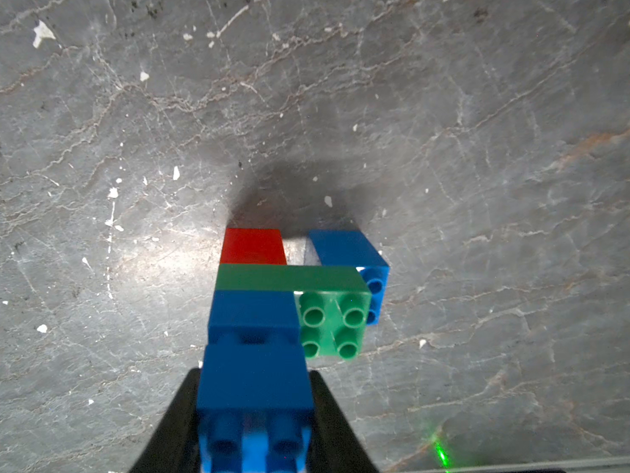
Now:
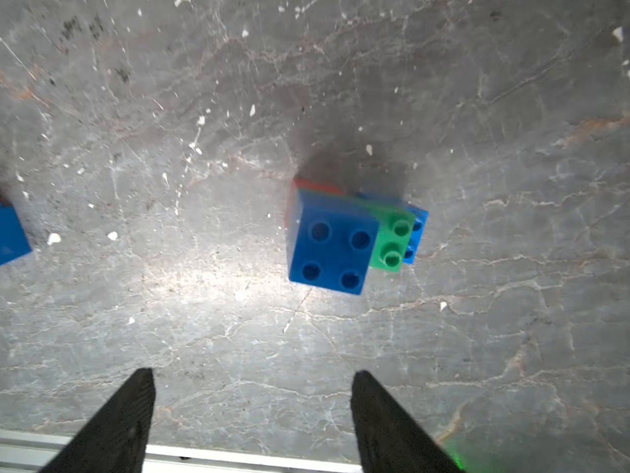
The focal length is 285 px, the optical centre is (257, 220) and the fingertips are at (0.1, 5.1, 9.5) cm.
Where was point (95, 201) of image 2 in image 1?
[8, 297]
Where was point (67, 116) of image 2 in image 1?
out of view
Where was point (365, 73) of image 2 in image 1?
[313, 111]
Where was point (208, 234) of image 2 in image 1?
[153, 312]
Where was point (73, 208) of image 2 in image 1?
out of view
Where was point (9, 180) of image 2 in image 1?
out of view
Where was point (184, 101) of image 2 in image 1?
[84, 173]
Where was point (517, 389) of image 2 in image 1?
[497, 401]
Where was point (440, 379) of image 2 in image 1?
[422, 403]
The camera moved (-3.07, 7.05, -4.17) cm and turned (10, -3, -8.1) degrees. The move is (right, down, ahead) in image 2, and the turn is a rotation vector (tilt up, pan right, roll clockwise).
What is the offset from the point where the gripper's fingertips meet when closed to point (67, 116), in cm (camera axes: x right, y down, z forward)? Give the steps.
Match in image 1: out of view, so can't triangulate
Estimated depth ≈ 21.3 cm
Right of the camera ≈ -14.2 cm
Down from the camera ≈ -7.3 cm
Offset = (right, down, depth) - fingertips = (-14.2, -7.3, 21.3) - (0.1, 5.1, 9.5) = (-14.3, -12.4, 11.8) cm
Would closing now pinch that exact spot? no
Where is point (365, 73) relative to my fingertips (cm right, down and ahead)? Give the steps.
Match in image 1: (313, 111)
Lens distortion: small
Corrected for the turn = (313, 111) rotated by (-10, 3, 8.1) degrees = (337, 173)
Shift in y = 173 - 73 = 100 px
Pixels from centre = 173 - 220 = -47 px
Depth = (focal length * move down - pixels from centre * move ahead) / shift = (285 * 7.05 - (-47) * (-4.17)) / 100 = (2009.25 - 195.99) / 100 = 1813.26 / 100 = 18.1 cm
Right of the camera ≈ 6.9 cm
Down from the camera ≈ -8.7 cm
Offset = (right, down, depth) - fingertips = (6.9, -8.7, 18.1) - (0.1, 5.1, 9.5) = (6.8, -13.8, 8.6) cm
Would closing now pinch that exact spot? no
